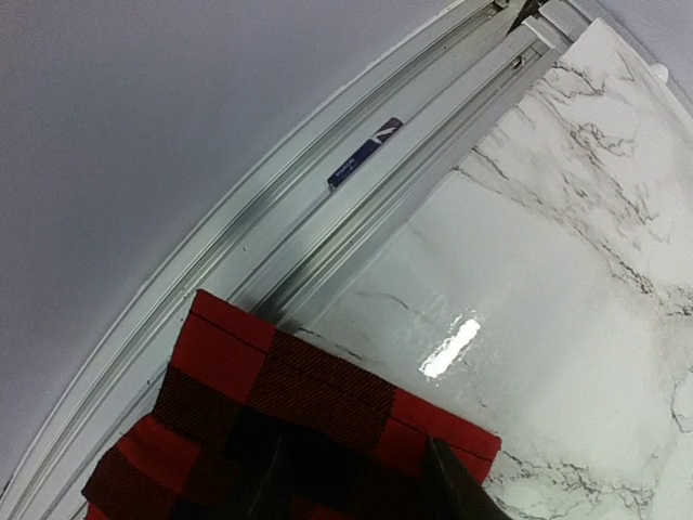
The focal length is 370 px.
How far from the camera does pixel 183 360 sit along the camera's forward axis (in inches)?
3.56

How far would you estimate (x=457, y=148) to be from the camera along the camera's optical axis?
11.5 cm

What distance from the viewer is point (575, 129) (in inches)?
4.52

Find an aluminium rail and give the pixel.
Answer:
(357, 164)

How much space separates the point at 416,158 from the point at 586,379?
9.8cm

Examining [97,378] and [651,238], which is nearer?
[651,238]

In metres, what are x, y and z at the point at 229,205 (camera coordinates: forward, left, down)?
(0.152, 0.054, -0.027)

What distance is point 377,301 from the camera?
10.7 centimetres

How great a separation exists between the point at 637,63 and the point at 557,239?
11.3 centimetres

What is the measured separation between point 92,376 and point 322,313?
0.424 feet

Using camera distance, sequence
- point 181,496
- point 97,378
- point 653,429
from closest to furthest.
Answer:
point 181,496
point 653,429
point 97,378

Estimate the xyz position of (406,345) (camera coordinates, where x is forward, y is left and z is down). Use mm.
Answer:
(106, -16, 23)

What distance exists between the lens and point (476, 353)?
0.349ft

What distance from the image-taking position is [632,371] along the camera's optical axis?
0.349 ft

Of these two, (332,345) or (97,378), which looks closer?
(332,345)

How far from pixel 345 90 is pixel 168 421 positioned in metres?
0.151

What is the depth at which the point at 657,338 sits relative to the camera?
0.353ft

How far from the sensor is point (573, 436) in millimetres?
104
